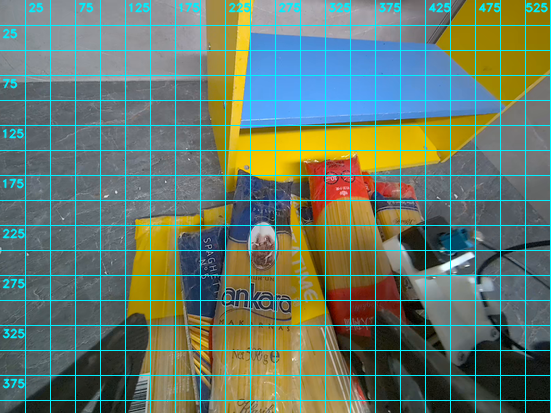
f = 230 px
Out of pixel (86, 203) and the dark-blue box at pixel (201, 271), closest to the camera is the dark-blue box at pixel (201, 271).
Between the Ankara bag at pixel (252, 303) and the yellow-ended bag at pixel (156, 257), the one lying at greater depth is the yellow-ended bag.
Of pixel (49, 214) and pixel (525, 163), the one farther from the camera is pixel (525, 163).
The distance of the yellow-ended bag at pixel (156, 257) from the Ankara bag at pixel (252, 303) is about 0.141 metres.
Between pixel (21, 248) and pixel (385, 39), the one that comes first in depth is pixel (21, 248).
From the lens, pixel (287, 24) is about 0.512 metres away.
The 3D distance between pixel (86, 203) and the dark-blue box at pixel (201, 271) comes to 0.216 metres.
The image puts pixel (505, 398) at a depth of 0.148 metres.
